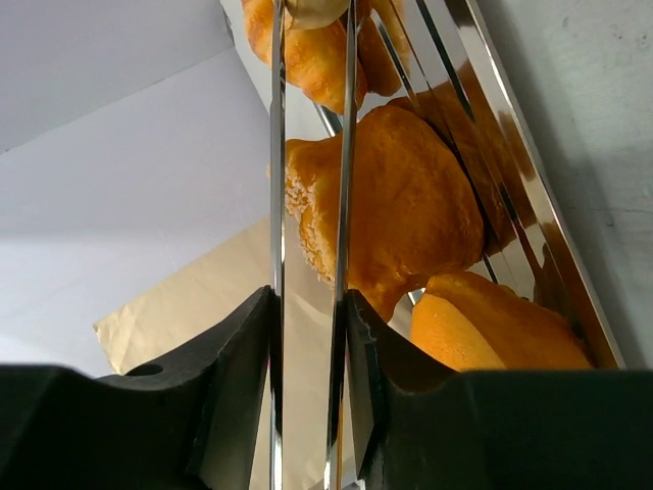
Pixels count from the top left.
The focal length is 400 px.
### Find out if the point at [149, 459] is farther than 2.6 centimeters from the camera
Yes

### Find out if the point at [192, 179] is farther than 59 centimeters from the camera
Yes

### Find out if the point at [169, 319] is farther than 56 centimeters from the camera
No

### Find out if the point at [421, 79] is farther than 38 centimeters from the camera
No

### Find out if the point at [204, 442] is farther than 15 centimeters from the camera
No

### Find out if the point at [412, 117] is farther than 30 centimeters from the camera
No

